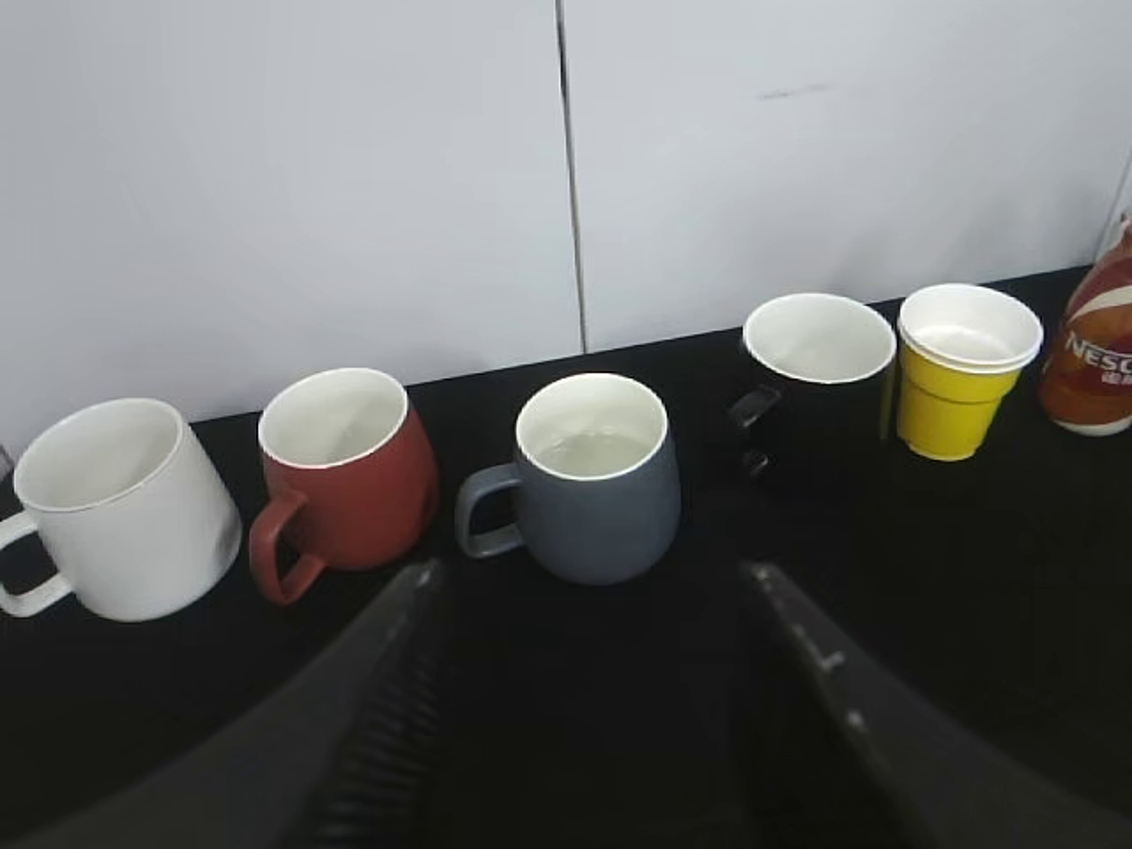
Q1. Taking depth into account, what's the distance between the reddish-brown mug at (x=344, y=443) and the white mug at (x=124, y=496), in inches?
A1. 4.8

Q2. Find the depth of the white mug at (x=124, y=496). (in inches)
A2. 16.9

Q3. Width of the reddish-brown mug at (x=344, y=443) please. (in inches)
A3. 3.5

Q4. Of the two, the gray cup at (x=572, y=522) and the reddish-brown mug at (x=344, y=443), which is closest to the camera?
A4. gray cup

